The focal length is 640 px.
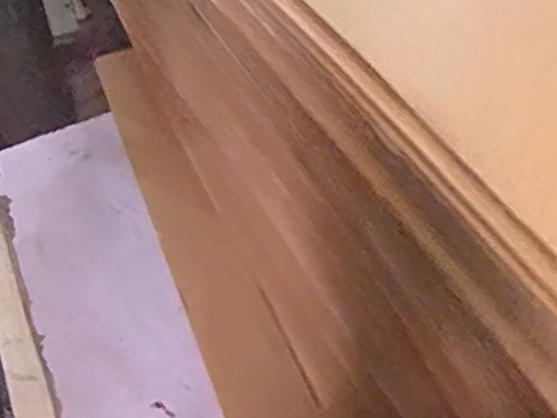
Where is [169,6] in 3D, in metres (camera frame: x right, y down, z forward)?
(-0.158, -0.292, 0.945)

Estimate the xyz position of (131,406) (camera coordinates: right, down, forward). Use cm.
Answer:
(-20.0, 26.9, 85.2)

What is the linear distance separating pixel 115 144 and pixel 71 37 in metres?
1.02

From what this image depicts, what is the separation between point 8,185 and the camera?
3.648ft

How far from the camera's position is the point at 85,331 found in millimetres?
926

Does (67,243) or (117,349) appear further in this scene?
(67,243)

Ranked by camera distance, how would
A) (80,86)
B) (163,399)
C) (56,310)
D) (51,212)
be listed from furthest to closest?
(80,86)
(51,212)
(56,310)
(163,399)

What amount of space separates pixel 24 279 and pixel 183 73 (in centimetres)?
40.3

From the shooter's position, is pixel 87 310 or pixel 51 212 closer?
pixel 87 310

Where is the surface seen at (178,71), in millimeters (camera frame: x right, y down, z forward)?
(-151, -205, 976)

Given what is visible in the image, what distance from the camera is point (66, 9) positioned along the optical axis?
6.495 feet

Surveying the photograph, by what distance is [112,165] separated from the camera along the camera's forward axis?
3.703ft

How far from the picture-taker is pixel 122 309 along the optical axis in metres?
0.94

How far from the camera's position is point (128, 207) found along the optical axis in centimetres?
106.0

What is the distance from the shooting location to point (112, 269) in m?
0.99

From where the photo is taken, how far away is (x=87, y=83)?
2.12 m

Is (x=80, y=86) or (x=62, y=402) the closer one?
(x=62, y=402)

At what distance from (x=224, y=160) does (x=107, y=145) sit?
11.41 inches

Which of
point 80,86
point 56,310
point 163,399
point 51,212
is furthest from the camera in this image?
point 80,86

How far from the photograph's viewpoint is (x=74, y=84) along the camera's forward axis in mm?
2086

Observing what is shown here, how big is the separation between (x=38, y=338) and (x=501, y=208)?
83.8 cm

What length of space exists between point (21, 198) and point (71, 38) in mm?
1076

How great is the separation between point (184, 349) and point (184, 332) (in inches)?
1.03
